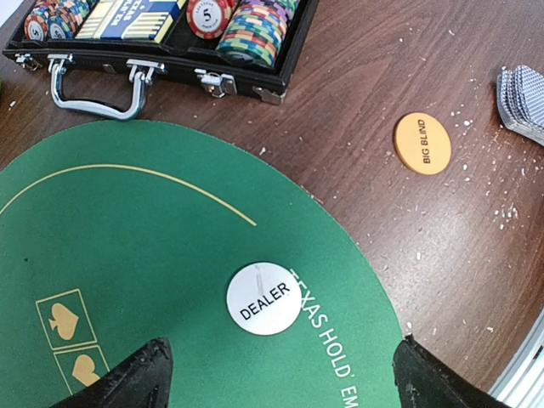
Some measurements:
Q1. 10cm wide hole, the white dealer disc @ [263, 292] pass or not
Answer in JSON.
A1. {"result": true}

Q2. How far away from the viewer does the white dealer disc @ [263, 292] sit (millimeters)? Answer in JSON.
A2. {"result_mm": 176}

